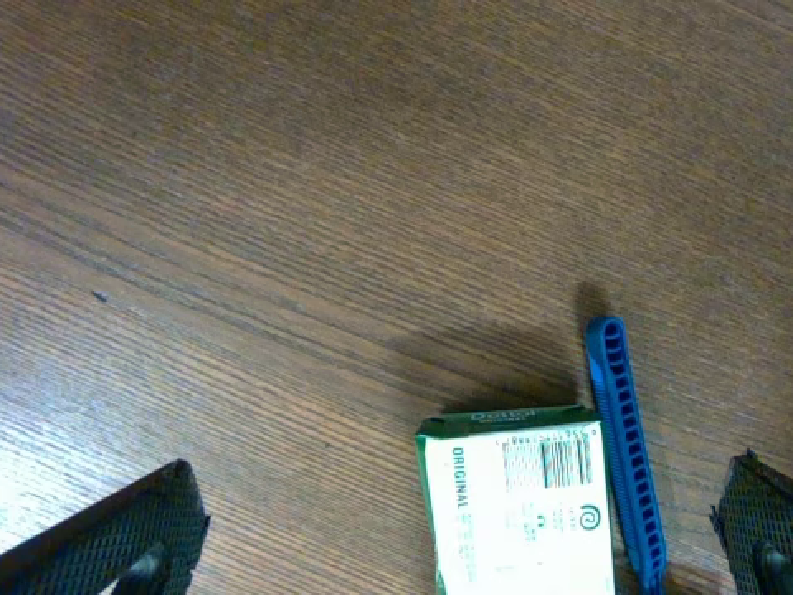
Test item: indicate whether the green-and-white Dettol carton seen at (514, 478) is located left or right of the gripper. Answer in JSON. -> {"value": "right"}
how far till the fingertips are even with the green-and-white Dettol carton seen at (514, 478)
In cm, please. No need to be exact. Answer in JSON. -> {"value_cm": 5}
